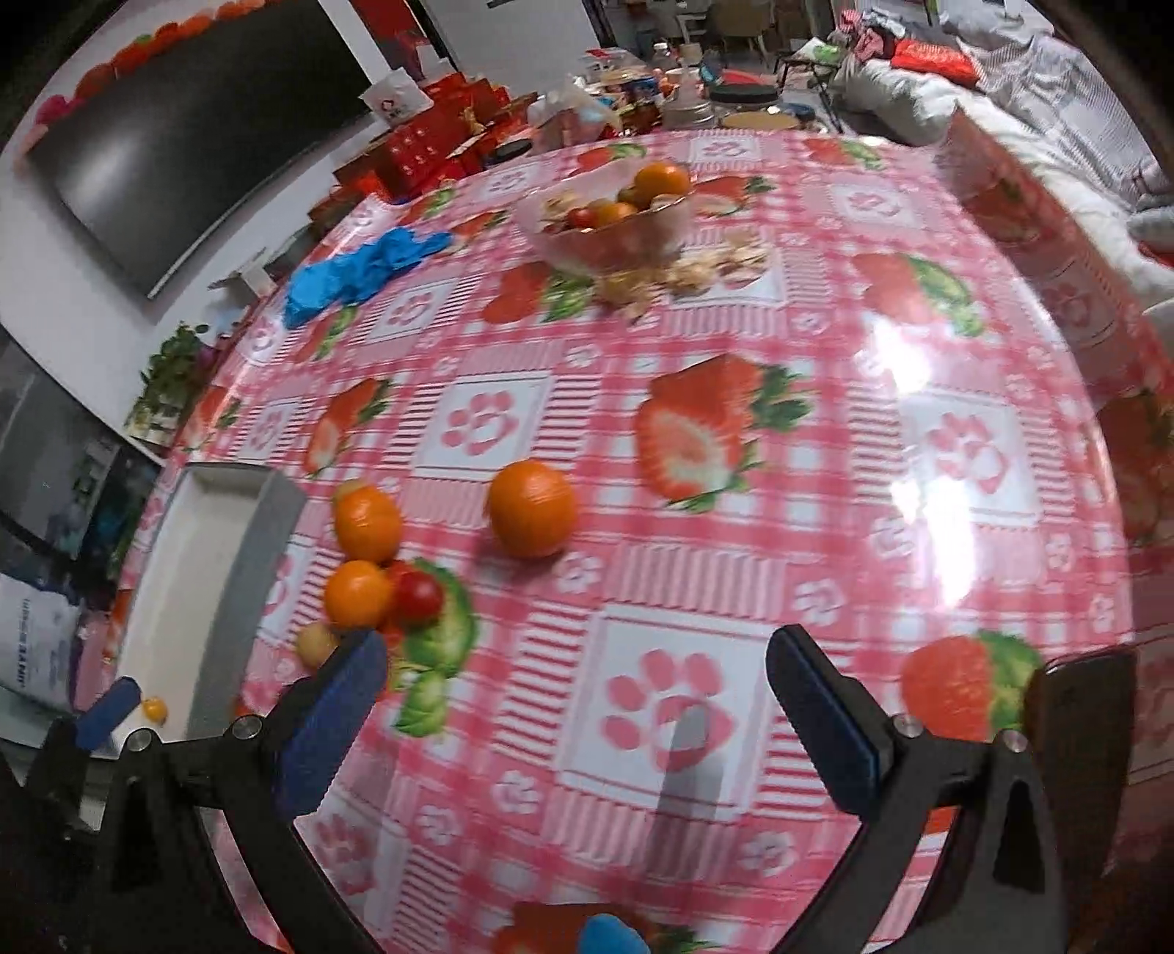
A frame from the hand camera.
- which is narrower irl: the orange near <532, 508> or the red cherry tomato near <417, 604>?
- The red cherry tomato.
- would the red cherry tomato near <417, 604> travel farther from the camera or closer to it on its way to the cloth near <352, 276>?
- Farther.
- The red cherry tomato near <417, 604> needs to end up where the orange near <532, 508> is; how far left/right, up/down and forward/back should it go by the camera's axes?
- 5.2 cm to the right, then 4.2 cm up, then 1.7 cm back.
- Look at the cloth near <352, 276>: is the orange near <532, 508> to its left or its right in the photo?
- Right.
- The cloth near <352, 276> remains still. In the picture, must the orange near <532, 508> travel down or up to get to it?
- Up.
